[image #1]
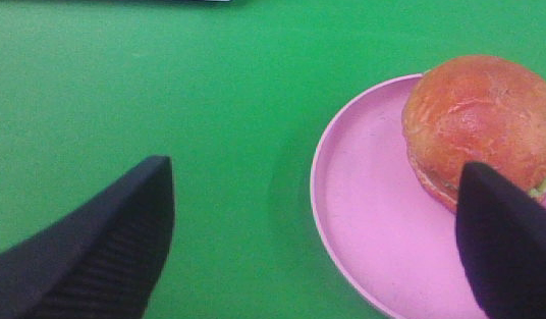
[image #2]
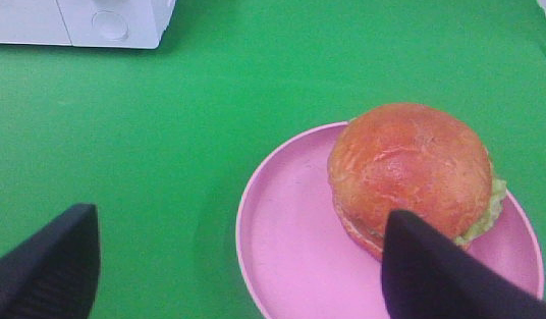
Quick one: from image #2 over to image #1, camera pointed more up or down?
Down.
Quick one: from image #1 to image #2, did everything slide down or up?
Down.
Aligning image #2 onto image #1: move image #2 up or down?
Up.
